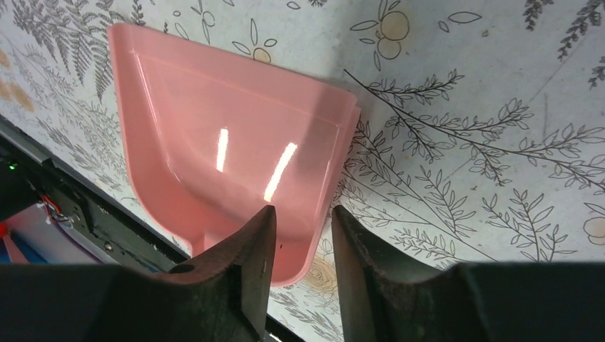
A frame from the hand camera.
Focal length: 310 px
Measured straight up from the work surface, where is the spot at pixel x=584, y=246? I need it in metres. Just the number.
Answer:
0.000
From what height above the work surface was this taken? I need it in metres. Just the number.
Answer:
0.120
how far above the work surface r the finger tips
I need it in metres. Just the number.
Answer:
0.024
